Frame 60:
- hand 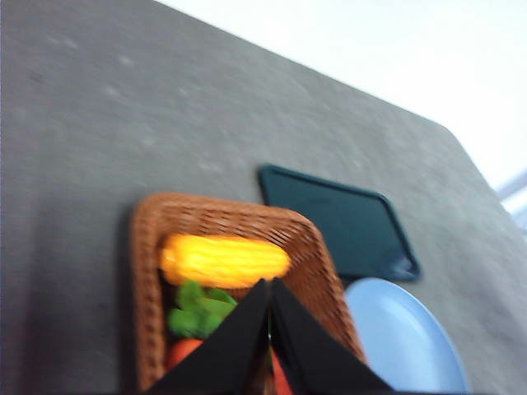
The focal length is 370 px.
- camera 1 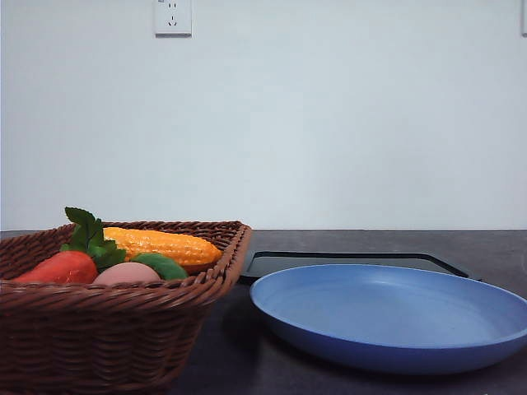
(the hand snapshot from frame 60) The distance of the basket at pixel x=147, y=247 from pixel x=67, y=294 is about 7.8 cm.
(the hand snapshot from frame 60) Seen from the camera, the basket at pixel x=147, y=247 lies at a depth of 27.6 cm.
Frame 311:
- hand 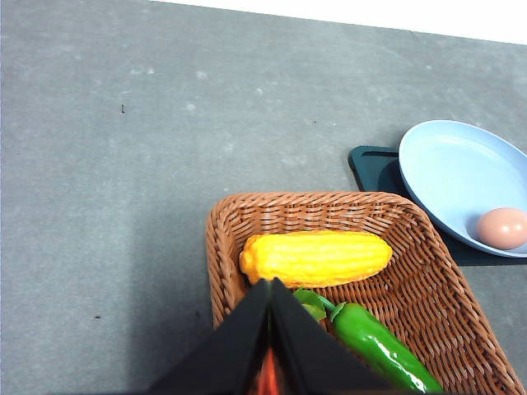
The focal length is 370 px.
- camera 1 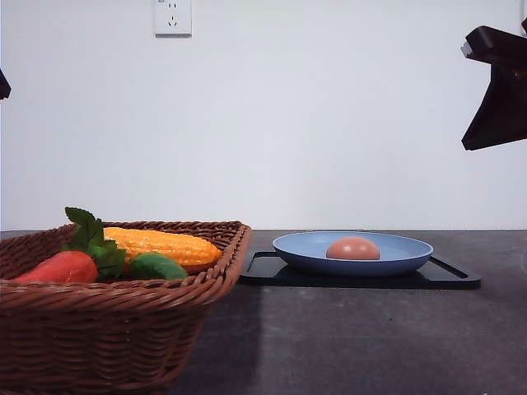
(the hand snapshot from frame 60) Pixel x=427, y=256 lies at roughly 62.9 cm from the camera.
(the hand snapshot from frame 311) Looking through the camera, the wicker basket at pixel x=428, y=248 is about 32.1 cm away.
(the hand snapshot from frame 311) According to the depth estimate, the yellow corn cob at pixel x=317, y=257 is 29.1 cm from the camera.
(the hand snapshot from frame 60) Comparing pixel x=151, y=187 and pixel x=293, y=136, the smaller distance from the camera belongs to pixel x=151, y=187.
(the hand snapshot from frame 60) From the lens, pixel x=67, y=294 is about 29.1 cm away.
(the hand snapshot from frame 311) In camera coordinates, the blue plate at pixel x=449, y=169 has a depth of 48.6 cm.
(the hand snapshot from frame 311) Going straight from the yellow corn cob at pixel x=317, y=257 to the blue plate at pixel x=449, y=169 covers 28.6 cm.
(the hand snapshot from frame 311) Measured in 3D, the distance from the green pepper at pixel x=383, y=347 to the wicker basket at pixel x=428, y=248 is 9.8 cm.
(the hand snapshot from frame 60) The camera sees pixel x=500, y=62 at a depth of 100.9 cm.
